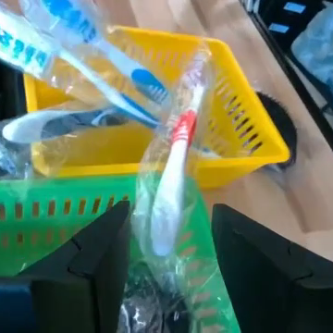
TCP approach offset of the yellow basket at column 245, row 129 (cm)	11.6
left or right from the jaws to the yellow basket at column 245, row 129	right
